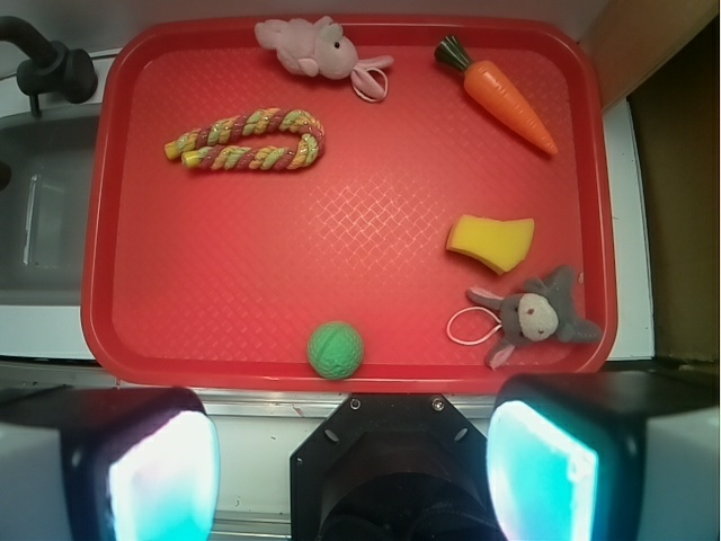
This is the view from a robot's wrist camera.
I'm curious how wide the sponge at 497,242 is. Give it in inches.
1.5
Tell me how long the sponge at 497,242 is, end to end. Give it in inches.
2.5
Estimate the camera's range to the sponge at 497,242. Give it in inches.
11.4
Where along the depth axis is the carrot at 487,83, counting from the camera? Give it in inches.
12.3
